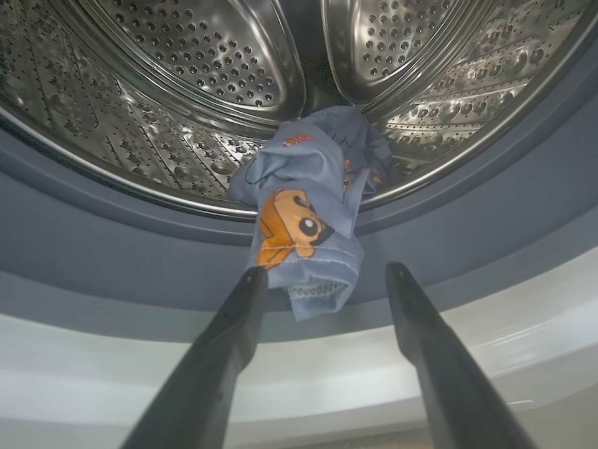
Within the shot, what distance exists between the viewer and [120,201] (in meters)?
0.183

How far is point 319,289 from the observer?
11.9 centimetres

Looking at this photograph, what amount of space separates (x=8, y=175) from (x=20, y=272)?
54mm

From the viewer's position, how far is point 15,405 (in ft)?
0.554

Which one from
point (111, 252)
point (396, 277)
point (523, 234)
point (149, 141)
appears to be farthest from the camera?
point (149, 141)

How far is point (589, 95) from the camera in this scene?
0.112 meters

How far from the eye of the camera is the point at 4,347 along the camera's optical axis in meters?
0.148

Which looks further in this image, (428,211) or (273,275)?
(428,211)

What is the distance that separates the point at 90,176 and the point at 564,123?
0.237m

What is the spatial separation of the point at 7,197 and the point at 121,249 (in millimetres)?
49

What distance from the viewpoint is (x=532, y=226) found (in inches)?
4.51

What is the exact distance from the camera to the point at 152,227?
179 mm

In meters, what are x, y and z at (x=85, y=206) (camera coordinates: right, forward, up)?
(-0.109, 0.169, 0.009)

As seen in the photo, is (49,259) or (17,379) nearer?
(49,259)

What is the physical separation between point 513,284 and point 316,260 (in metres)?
0.086

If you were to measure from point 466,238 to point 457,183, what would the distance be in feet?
0.124

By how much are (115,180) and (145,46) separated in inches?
11.20

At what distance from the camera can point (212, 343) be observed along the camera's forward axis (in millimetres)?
78

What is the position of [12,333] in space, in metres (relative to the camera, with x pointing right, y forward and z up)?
(-0.123, 0.139, -0.047)

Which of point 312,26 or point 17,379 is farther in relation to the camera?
point 312,26

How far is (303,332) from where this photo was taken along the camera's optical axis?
0.140 metres

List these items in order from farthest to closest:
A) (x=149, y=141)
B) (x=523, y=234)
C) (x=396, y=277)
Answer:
(x=149, y=141) → (x=523, y=234) → (x=396, y=277)

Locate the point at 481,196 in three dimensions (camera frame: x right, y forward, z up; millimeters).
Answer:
(91, 143, 14)
